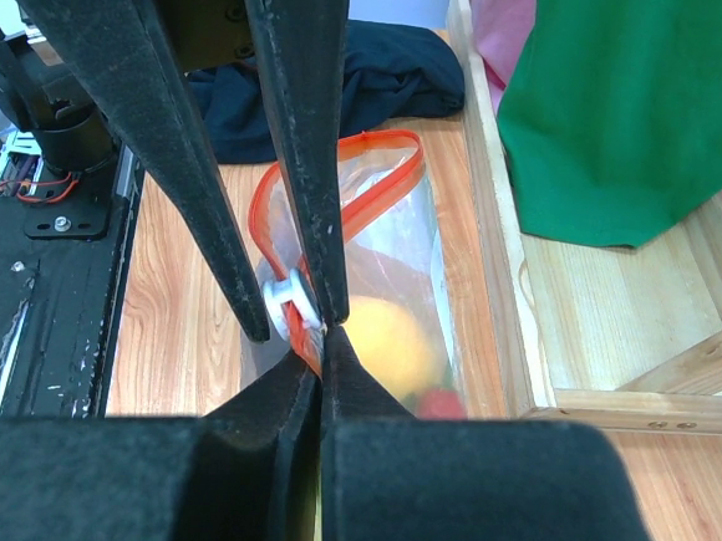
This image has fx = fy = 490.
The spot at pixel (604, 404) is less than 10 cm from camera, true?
No
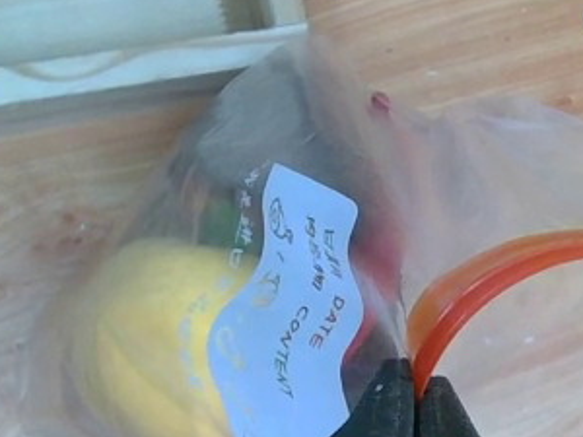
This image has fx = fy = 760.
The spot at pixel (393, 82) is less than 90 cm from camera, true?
Yes
